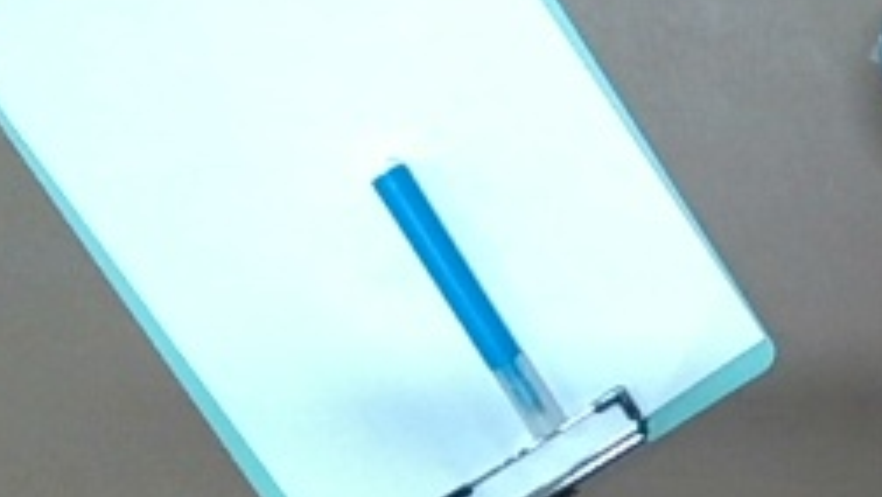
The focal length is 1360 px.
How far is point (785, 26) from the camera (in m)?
0.55
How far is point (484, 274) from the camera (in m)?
0.57
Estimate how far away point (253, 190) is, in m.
0.56
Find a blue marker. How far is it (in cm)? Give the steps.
Location: (495, 341)
Edges: (388, 173), (553, 433)
Span in pixels = √((553 − 388)² + (433 − 173)²) = 308 px
Real span ≈ 12.8 cm
Distance = focal length × real span / span in pixels = 1360 × 12.8 / 308 = 56.5 cm
